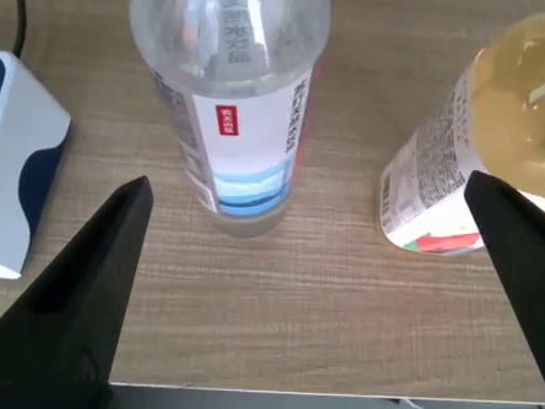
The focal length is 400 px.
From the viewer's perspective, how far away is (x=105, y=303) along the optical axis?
0.086 metres

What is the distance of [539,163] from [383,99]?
0.186m

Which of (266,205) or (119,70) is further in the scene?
(119,70)

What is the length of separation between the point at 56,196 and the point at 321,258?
17.4 centimetres

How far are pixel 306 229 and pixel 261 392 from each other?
10.0 centimetres

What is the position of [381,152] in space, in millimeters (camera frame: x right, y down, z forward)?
(76, -36, 278)

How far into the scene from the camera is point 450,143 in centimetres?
14.9

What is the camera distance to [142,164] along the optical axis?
0.874ft

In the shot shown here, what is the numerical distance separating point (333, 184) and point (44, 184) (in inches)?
7.13

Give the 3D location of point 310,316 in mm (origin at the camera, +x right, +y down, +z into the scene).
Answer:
(23, 67, 236)

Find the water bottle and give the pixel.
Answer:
[234, 99]

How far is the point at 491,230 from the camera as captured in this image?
10.6cm

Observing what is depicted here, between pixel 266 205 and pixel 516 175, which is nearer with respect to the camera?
pixel 516 175

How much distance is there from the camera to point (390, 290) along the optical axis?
244 millimetres

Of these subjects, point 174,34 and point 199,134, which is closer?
point 174,34

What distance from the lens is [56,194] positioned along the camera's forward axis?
256 millimetres

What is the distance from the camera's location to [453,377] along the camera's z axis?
0.228m

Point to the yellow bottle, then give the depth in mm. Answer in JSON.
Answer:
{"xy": [522, 135], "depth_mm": 120}

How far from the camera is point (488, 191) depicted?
108mm
